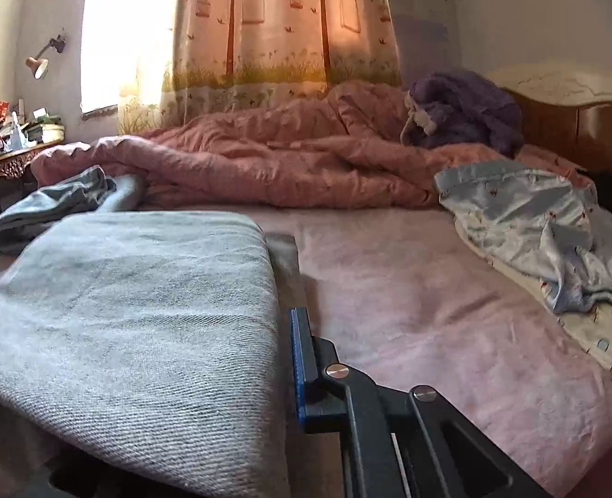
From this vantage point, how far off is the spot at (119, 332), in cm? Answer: Maybe 10.3 cm.
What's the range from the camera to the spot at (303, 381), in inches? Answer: About 3.0 in from the camera.
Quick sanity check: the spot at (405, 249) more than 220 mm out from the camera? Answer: Yes.
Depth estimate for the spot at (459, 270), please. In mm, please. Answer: Its depth is about 302 mm.
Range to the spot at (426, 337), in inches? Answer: I'd say 8.1 in.
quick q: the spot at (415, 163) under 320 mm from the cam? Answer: No.
